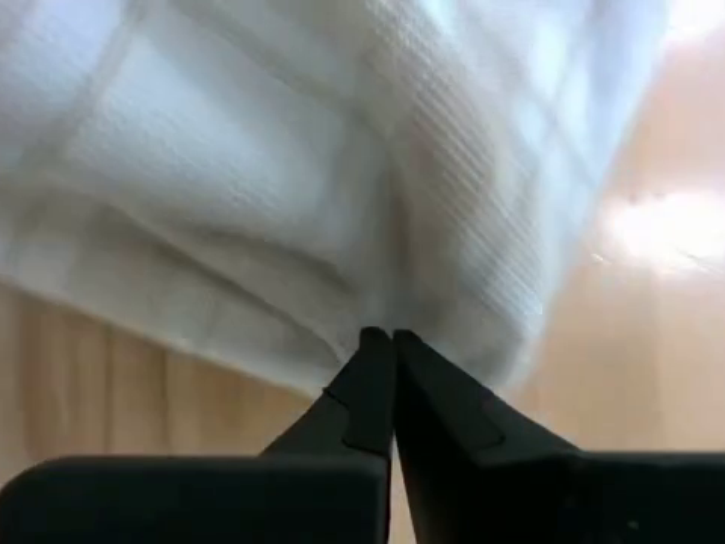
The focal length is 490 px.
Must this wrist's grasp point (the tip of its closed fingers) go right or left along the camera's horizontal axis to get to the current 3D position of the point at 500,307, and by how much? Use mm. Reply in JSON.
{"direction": "right", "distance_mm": 25}

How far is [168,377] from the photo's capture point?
0.115 metres

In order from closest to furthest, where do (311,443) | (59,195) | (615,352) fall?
(311,443)
(59,195)
(615,352)

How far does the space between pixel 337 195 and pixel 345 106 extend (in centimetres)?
2.2

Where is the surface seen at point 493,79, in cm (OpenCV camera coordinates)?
(3.2, -4.7, 11.9)

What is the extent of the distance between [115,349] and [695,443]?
0.180 metres

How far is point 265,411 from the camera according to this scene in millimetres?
122

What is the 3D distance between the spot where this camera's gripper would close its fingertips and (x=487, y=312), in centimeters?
2.6

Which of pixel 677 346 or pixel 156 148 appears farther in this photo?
pixel 677 346

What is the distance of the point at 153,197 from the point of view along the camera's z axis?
4.32 inches

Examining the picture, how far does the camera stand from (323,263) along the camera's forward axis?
0.121 metres

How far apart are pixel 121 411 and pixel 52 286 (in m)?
0.032

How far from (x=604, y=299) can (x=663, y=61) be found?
0.082 meters

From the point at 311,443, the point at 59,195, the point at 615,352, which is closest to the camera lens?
the point at 311,443

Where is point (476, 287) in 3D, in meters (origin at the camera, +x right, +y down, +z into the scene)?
(0.027, 0.004, 0.118)

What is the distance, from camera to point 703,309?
0.164 metres

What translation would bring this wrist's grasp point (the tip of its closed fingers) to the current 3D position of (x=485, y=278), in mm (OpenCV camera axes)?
(20, -17, 9)

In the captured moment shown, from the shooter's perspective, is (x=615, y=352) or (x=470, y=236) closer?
(x=470, y=236)

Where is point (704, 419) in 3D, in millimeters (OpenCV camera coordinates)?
(115, 49, 163)

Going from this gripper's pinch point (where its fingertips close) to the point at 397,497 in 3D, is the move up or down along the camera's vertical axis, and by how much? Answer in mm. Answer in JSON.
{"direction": "down", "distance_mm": 42}

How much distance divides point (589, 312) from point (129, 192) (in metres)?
0.132

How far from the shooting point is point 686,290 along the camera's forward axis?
16.2cm

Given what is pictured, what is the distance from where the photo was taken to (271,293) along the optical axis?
0.393 ft

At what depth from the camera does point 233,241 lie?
11.7 cm

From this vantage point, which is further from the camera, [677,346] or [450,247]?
[677,346]

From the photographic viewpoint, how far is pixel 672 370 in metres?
0.160

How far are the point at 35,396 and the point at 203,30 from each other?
0.298 ft
